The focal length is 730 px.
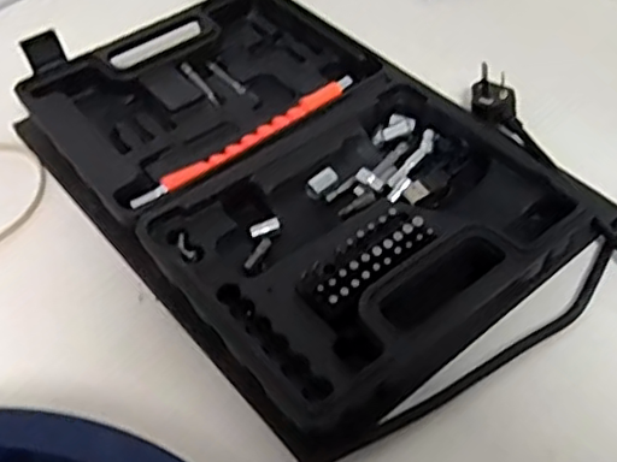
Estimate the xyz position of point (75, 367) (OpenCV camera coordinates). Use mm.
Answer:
(-124, 73, 398)

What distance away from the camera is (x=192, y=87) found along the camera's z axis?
517mm

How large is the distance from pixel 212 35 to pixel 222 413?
29.7 cm

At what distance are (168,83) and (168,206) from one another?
0.442ft

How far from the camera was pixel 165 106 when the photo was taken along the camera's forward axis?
50.5 centimetres

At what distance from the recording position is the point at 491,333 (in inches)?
15.67

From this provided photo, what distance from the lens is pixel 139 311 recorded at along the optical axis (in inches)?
16.73

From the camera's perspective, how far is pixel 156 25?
55.9 cm

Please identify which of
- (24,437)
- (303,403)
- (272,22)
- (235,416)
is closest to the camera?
(24,437)

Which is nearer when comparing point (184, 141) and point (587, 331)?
point (587, 331)

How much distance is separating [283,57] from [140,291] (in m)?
0.215

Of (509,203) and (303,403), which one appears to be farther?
(509,203)

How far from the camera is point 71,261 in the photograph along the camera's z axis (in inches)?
17.78

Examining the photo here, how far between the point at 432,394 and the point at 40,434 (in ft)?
0.614

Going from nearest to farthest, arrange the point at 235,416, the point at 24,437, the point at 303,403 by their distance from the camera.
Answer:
1. the point at 24,437
2. the point at 303,403
3. the point at 235,416

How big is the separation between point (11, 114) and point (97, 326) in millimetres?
207

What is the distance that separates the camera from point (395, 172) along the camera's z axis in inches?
17.98

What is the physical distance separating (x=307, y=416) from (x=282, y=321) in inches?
2.35

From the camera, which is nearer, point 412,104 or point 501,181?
point 501,181

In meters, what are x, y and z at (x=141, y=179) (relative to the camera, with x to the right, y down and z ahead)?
(-0.102, -0.032, 0.454)

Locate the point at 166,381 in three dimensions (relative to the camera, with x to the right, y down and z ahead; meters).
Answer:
(-0.074, 0.079, 0.391)

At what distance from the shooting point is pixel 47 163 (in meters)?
0.509

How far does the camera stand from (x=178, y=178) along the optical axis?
45.4 centimetres
